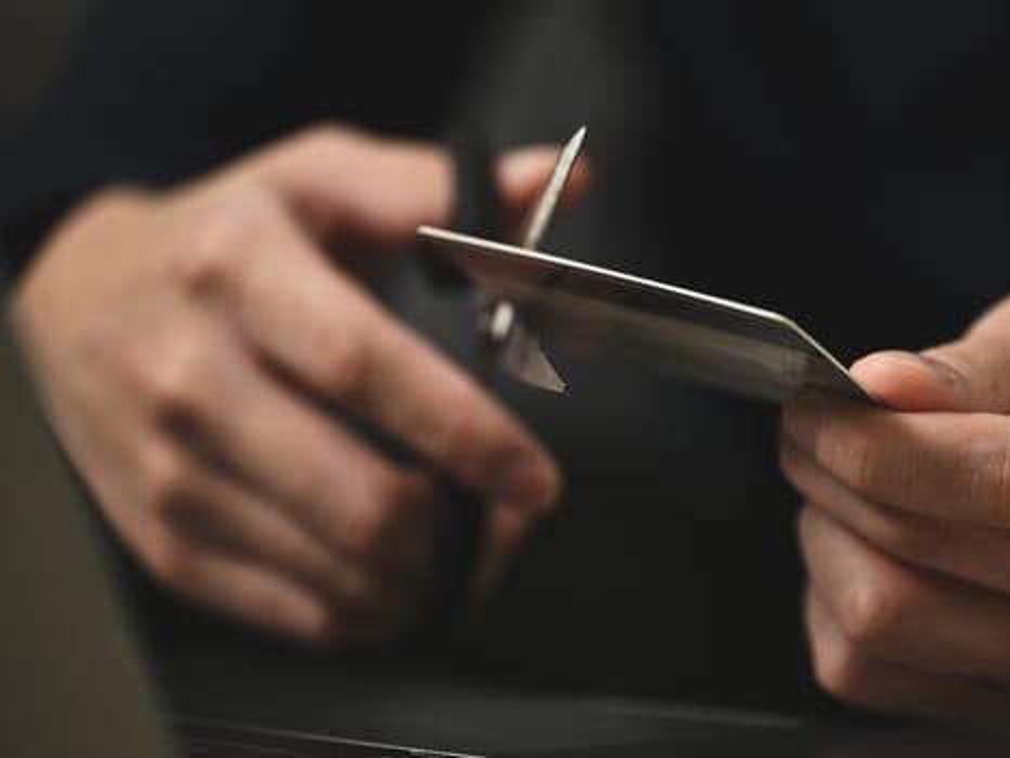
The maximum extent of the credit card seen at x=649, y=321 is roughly 80 mm.
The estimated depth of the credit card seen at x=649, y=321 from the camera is 354 mm.
